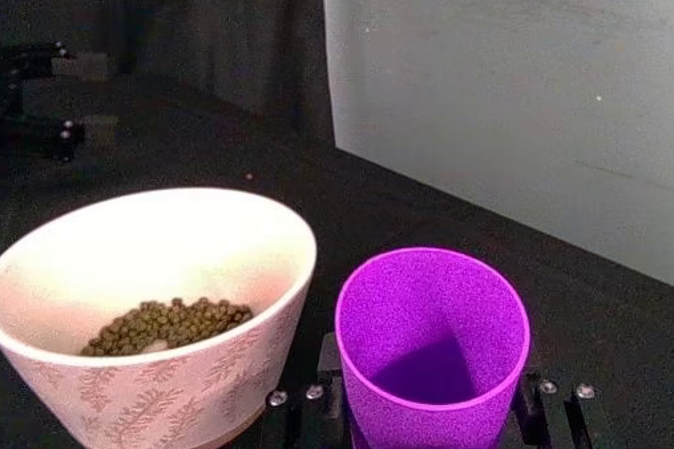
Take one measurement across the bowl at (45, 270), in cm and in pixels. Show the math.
Real span ≈ 13.1 cm
Edges: (49, 408), (280, 204)
Span in the image = sqrt((280 - 49)^2 + (408 - 204)^2) = 308 px
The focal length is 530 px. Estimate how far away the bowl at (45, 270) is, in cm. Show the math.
Distance = focal length * real span / span in the image = 530 * 13.1 / 308 = 22.5 cm
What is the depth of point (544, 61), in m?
0.706
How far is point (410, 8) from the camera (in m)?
0.835
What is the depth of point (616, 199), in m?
0.690
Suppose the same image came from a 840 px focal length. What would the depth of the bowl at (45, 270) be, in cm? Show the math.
Distance = focal length * real span / span in the image = 840 * 13.1 / 308 = 35.7 cm
